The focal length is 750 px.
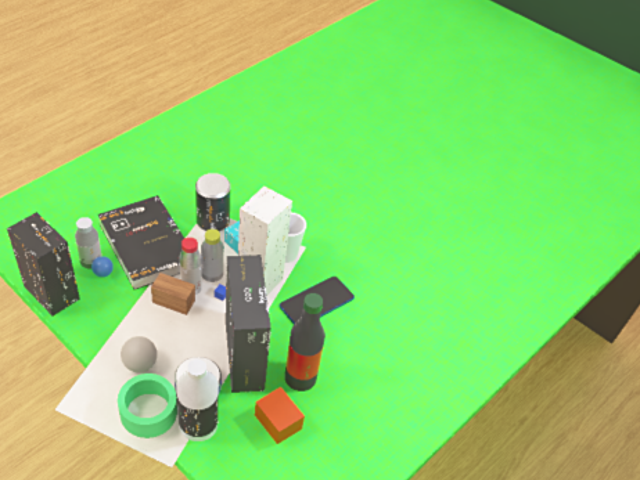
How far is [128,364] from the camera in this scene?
1.309 m

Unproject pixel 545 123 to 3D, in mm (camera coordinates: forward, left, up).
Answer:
(1980, -560, 290)

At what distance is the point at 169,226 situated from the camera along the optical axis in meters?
1.565

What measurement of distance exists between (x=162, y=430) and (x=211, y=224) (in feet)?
1.590

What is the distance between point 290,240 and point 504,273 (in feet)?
1.513

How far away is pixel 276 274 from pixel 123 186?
444 millimetres

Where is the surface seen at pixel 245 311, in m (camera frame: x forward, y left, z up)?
(1.227, 0.122, -0.118)

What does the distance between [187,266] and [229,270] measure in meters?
0.165

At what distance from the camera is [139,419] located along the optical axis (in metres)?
1.231

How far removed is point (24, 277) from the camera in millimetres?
1412

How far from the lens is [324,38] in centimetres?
215.5

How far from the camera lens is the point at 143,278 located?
4.822ft

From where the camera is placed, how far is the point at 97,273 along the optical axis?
1465mm

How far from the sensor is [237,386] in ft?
4.360

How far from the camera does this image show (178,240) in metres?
1.541

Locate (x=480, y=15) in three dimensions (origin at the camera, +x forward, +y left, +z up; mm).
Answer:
(2306, -463, 655)

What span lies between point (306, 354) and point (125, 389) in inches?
12.60

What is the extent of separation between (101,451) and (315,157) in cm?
112.8
